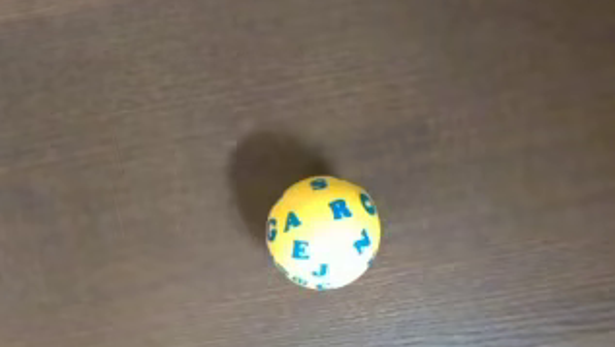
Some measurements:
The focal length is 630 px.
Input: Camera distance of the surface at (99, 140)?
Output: about 393 mm
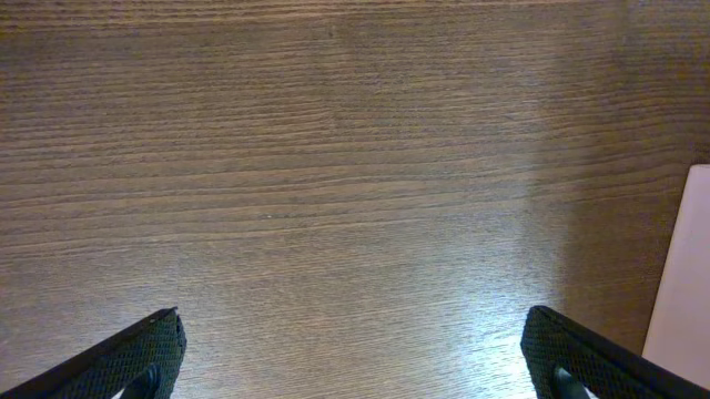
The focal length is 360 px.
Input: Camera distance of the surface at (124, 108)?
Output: about 166 mm
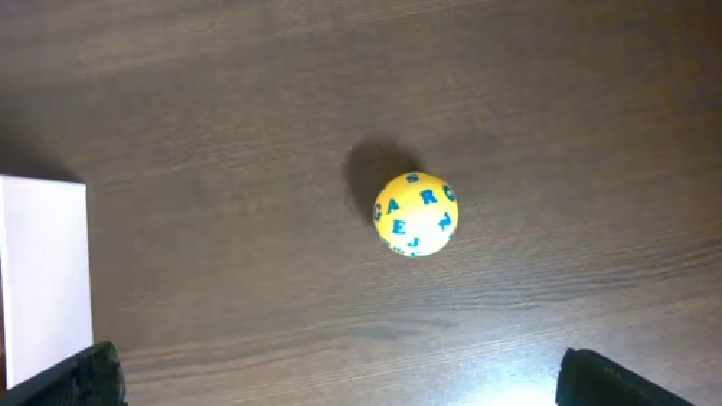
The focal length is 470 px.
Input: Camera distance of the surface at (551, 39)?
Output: about 422 mm
